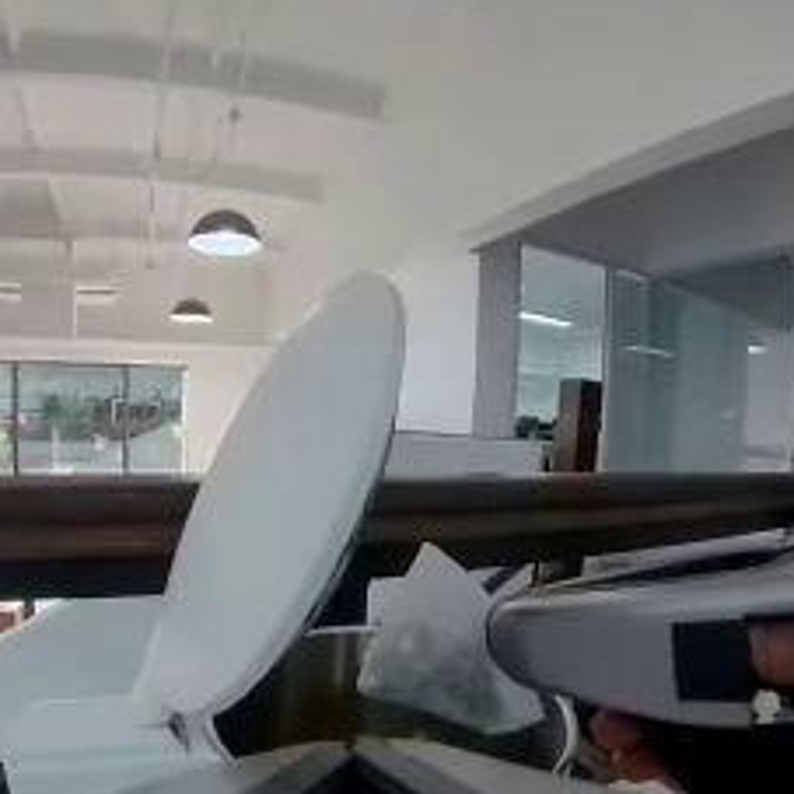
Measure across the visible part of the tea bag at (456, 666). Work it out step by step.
Physical size ≈ 4.7 cm
Edges: (440, 718), (484, 581)
Size in the image = √((484 - 440)² + (718 - 581)²) = 144 px
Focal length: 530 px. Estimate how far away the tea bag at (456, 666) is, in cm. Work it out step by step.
Distance from the camera = focal length × physical size / size in the image = 530 × 4.7 / 144 = 17.3 cm
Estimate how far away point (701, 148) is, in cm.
156.1
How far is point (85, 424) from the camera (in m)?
5.66
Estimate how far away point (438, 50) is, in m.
2.90
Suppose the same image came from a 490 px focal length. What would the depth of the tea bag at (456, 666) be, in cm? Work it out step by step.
Distance from the camera = focal length × physical size / size in the image = 490 × 4.7 / 144 = 16.0 cm
